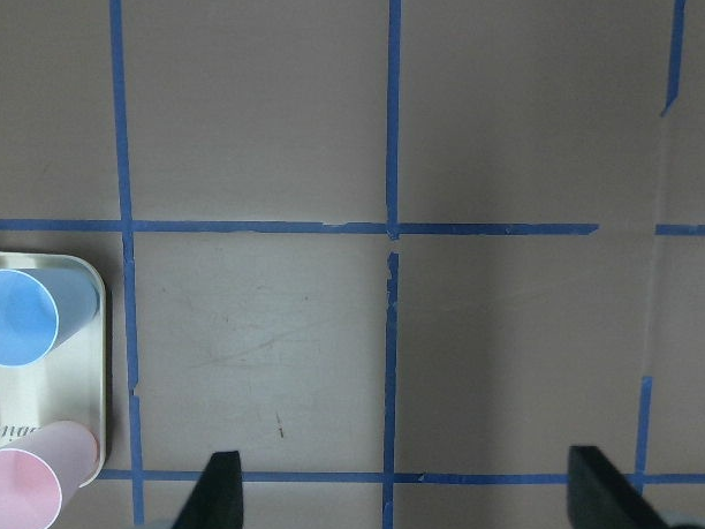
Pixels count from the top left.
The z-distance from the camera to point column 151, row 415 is 51 cm.
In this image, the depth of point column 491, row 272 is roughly 48 cm.
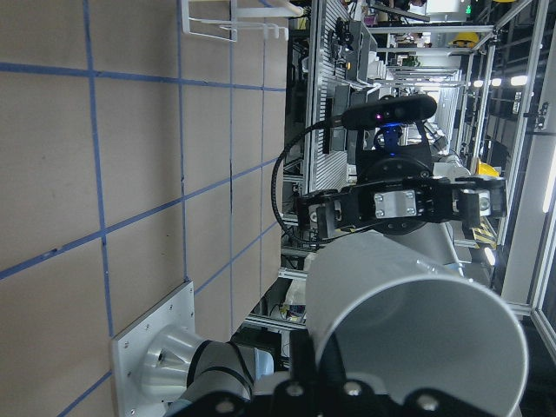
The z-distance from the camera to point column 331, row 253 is 19 cm.
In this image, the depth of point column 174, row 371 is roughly 77 cm.
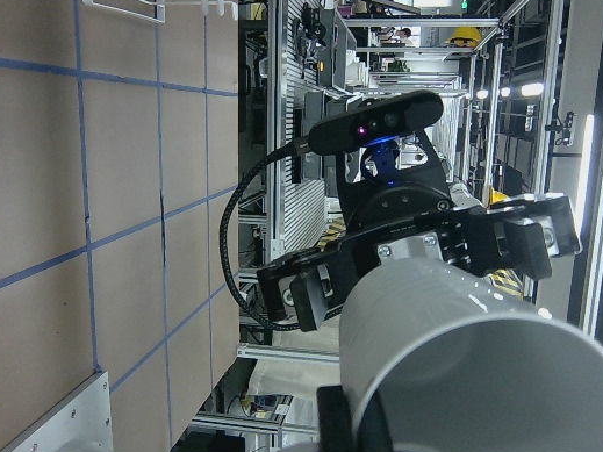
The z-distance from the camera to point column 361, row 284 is 20 cm.
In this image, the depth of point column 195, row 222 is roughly 117 cm.
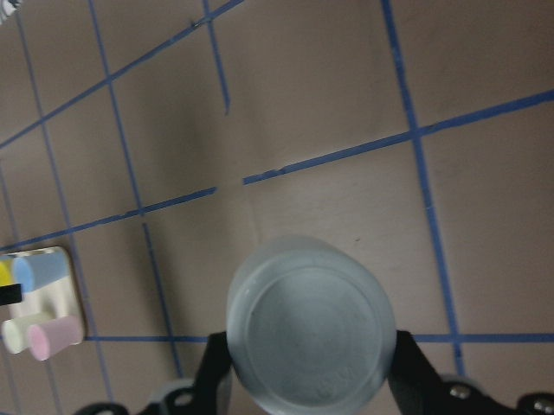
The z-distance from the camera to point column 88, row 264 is 83 cm.
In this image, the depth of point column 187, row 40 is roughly 60 cm.
